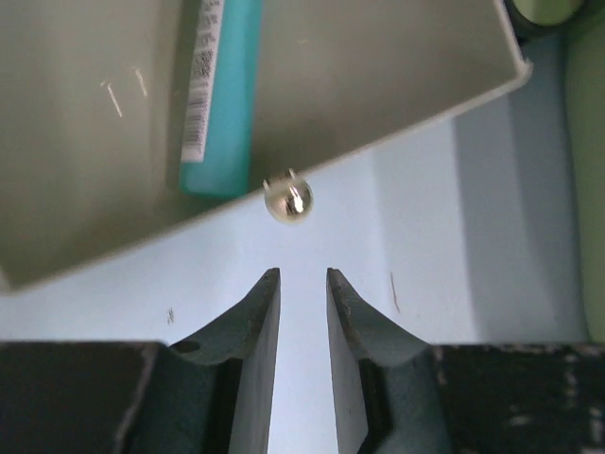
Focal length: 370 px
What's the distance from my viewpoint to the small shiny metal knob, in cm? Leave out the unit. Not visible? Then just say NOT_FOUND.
17.1
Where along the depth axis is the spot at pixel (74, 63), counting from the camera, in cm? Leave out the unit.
20.8
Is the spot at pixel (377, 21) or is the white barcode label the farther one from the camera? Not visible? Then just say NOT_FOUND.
spot at pixel (377, 21)
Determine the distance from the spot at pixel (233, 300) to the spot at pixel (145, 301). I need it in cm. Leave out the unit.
5.1
